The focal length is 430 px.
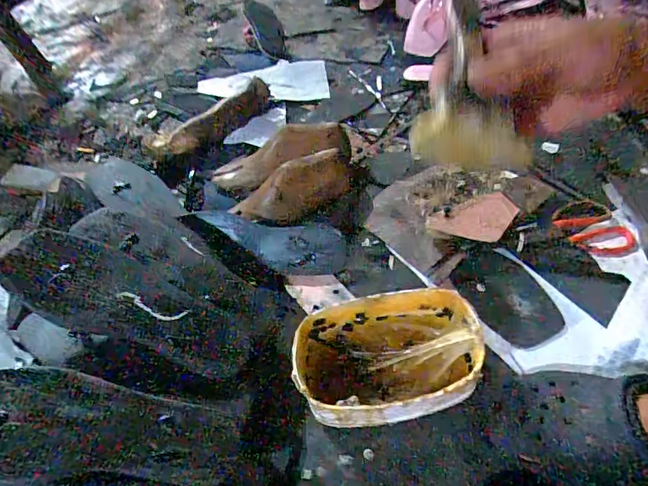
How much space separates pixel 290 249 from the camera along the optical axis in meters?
0.61

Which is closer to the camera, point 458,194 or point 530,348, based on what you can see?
point 530,348

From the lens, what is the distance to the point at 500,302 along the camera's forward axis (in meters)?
0.56

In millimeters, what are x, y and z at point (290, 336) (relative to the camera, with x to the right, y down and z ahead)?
(-45, 124, 563)

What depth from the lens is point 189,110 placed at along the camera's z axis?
88.5 cm

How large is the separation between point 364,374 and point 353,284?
5.62 inches

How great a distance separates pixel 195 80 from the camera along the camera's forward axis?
2.995 feet

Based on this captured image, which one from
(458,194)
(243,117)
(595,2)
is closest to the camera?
(595,2)

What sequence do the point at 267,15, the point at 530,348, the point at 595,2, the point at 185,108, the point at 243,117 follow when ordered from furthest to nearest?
the point at 267,15 → the point at 185,108 → the point at 243,117 → the point at 530,348 → the point at 595,2

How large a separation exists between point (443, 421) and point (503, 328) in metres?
0.14

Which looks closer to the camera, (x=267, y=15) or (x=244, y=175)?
(x=244, y=175)

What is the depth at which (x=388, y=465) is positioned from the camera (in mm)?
469

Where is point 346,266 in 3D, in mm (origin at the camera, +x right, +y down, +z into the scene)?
(32, 35, 615)

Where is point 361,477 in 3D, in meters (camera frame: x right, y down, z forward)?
(0.041, 0.255, 0.464)

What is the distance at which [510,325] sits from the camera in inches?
21.36

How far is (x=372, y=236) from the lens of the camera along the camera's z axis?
2.090 feet

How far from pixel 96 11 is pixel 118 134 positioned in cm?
53.4

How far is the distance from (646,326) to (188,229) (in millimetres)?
596

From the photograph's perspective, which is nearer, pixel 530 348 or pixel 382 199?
pixel 530 348

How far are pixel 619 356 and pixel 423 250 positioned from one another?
0.26m

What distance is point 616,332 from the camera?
517 mm

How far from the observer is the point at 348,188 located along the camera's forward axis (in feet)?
2.20

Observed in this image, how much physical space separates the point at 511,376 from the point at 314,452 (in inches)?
9.59
